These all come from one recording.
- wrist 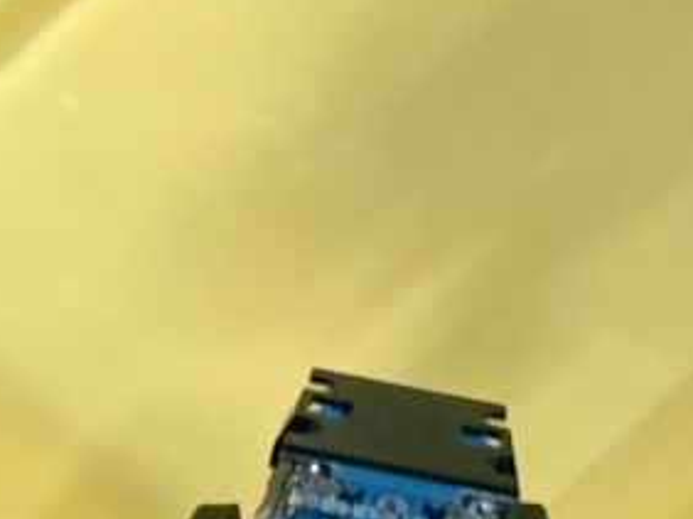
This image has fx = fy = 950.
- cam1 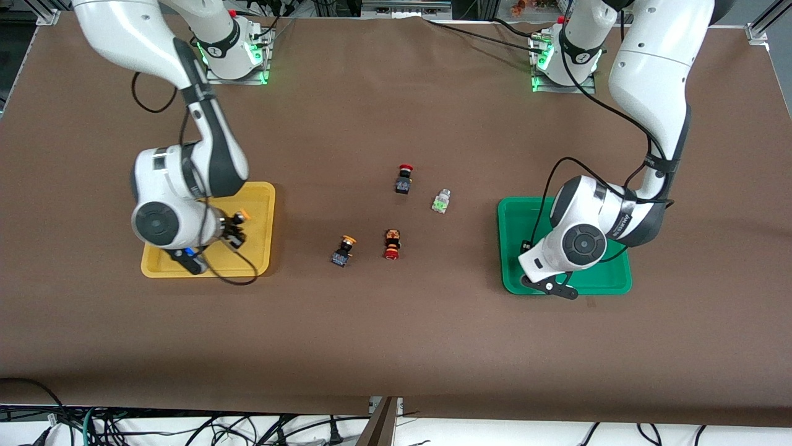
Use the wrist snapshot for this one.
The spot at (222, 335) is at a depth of 249 millimeters.
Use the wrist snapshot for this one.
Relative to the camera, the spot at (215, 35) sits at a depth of 224 millimeters.
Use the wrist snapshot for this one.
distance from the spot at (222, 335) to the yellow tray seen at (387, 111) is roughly 71 millimeters
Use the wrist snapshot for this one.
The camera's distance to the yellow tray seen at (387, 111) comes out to 237 millimeters.
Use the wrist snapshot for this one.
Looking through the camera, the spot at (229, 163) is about 234 millimeters away.
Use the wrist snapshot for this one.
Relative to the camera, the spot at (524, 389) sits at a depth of 273 millimeters.
